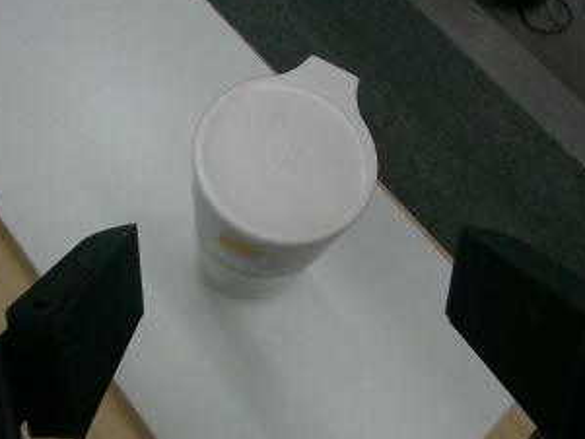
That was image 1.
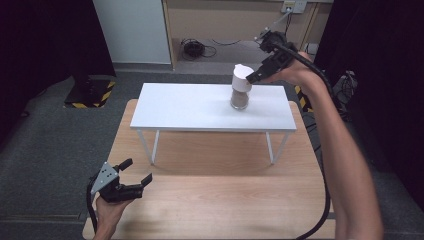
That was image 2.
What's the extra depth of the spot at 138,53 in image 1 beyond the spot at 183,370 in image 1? Approximately 6.2 cm.
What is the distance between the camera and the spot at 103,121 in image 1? The depth is 26.9 cm.
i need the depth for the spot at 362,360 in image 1 Close to 25.4 cm.
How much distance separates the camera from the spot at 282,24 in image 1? 142.9 cm or so.
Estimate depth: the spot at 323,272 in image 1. It's 26.7 cm away.
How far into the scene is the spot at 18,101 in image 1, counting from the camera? It's about 26.1 cm away.
